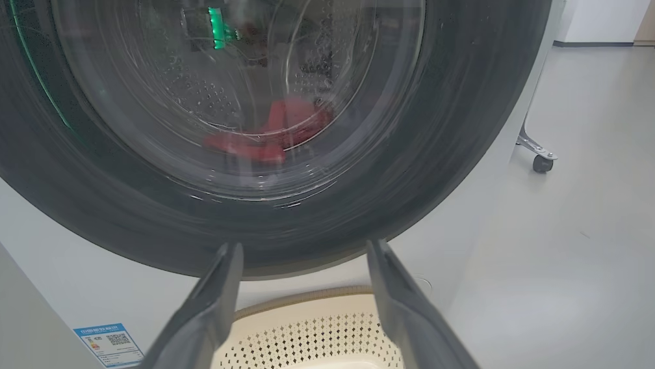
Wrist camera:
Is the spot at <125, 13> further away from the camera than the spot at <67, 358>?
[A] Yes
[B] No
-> B
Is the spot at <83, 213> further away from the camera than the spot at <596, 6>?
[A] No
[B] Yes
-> A
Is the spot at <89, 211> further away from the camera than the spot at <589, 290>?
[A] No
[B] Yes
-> A
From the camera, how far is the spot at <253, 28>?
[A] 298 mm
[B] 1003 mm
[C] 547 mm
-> A
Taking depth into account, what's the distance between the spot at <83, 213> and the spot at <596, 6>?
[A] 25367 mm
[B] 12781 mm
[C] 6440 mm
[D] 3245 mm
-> D
